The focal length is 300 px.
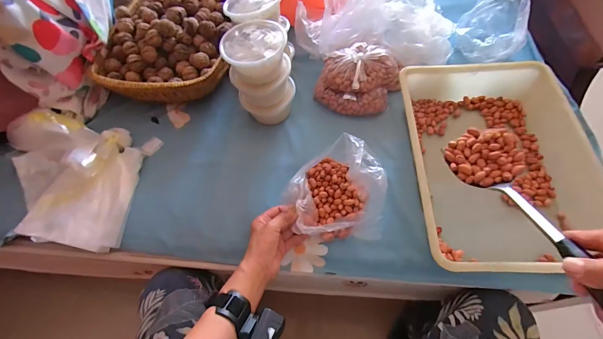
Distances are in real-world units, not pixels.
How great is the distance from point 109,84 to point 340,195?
21.34 inches

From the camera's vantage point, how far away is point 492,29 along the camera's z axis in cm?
73.0

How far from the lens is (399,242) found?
19.33 inches

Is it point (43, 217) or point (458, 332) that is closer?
point (458, 332)

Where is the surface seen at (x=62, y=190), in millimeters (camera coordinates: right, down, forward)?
(-461, 40, 576)

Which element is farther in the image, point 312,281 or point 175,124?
point 175,124

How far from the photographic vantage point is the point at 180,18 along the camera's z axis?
2.284 ft

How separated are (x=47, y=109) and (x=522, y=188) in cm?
92.9

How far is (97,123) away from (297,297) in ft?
4.036

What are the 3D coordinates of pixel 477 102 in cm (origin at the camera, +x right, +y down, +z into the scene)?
(35.5, -13.4, 60.1)

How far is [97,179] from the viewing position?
57.6cm

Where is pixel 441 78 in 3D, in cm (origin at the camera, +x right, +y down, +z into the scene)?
(27.5, -17.9, 58.7)

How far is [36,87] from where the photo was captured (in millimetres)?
642

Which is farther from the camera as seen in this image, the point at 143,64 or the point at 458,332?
the point at 143,64

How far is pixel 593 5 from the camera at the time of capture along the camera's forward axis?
23.14 inches

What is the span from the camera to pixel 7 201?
0.704m

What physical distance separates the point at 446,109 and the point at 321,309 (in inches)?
49.46

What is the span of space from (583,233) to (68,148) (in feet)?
2.629

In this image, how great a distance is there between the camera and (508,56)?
0.629 meters

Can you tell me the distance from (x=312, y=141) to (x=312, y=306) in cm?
118.8

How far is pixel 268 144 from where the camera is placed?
61.5 cm
